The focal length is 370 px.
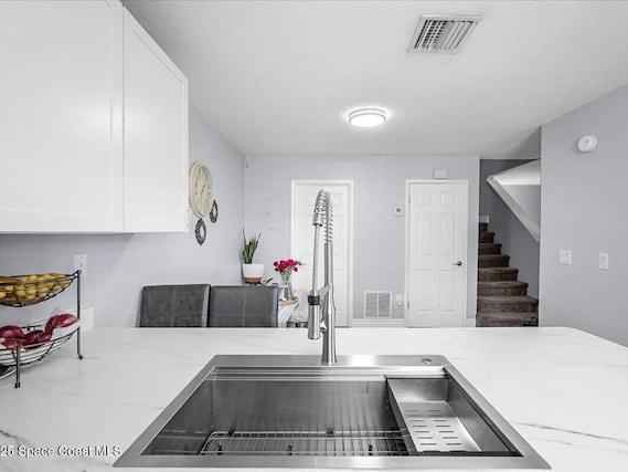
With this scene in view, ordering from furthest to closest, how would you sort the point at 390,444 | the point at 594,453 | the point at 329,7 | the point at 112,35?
the point at 329,7 > the point at 112,35 > the point at 390,444 > the point at 594,453

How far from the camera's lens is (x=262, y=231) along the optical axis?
192 inches

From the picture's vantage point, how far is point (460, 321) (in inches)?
186

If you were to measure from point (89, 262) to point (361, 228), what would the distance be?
3.55 m

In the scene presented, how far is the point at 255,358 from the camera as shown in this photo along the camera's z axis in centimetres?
116

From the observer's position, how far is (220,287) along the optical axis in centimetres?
210

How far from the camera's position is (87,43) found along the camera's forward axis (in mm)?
1087

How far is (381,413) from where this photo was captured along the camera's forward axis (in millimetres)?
1047

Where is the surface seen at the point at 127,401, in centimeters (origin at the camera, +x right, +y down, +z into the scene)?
(-43, 39, 87)

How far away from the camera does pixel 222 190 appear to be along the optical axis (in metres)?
3.82

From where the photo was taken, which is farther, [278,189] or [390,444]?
[278,189]

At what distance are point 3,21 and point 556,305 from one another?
3.80 metres

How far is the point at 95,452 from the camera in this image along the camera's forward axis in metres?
0.68

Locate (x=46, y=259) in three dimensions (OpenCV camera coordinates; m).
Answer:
(-1.02, 0.09, 1.44)

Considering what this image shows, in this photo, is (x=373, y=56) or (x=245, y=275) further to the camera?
(x=245, y=275)

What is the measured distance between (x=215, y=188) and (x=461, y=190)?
10.2 ft

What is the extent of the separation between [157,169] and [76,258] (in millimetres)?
512

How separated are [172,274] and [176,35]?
1.51 m

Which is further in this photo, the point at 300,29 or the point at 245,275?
the point at 245,275

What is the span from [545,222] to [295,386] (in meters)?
3.16

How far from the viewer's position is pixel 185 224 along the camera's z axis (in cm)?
189

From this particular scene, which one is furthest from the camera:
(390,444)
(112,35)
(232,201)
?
(232,201)

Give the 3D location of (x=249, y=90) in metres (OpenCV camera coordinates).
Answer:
(-0.44, -1.01, 2.56)
